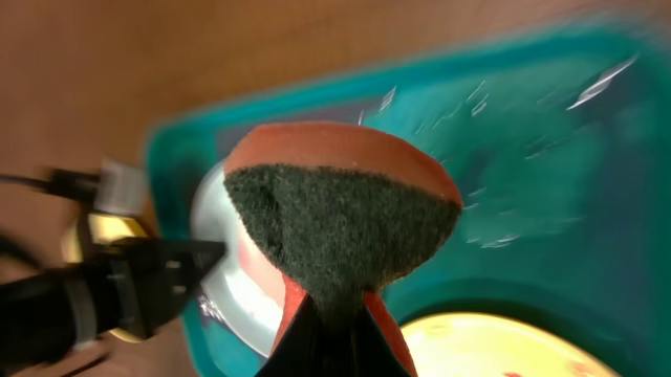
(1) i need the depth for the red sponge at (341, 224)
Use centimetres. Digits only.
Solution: 7.6
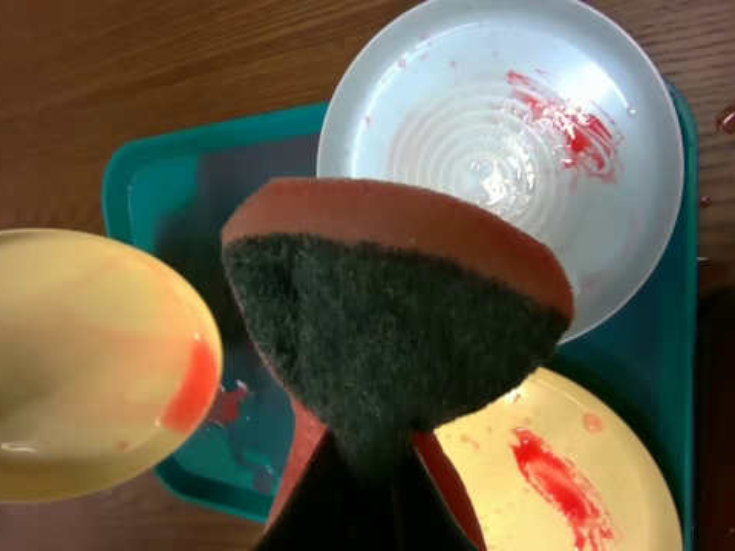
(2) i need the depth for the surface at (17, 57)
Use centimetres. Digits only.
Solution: 45.7
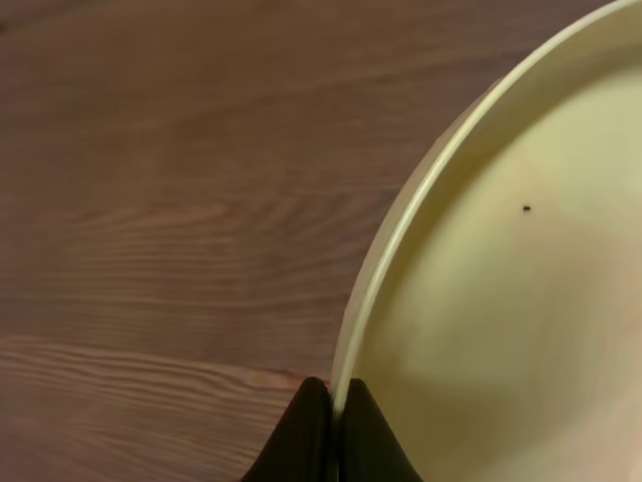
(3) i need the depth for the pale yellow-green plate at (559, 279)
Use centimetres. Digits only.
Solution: 11.5
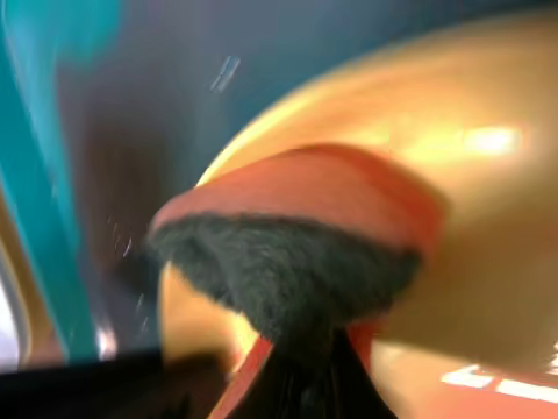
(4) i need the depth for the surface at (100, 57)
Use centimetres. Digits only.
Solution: 13.0
